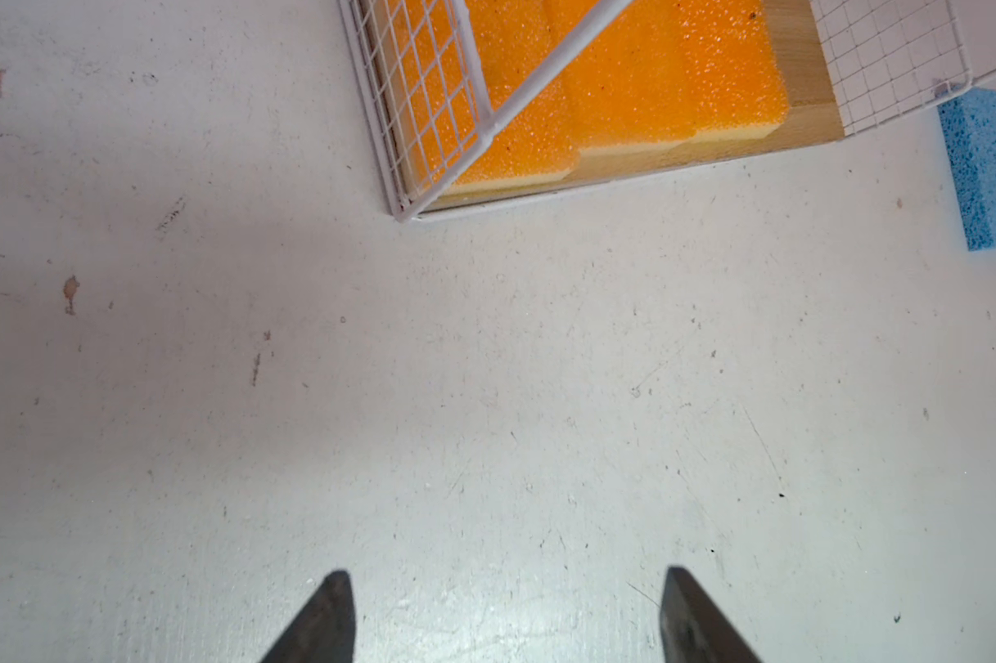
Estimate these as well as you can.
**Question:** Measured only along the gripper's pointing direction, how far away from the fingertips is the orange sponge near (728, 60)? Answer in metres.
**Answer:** approx. 0.228 metres

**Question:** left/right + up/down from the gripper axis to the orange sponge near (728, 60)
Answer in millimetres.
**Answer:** right: 113 millimetres and up: 62 millimetres

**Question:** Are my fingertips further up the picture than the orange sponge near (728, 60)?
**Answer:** no

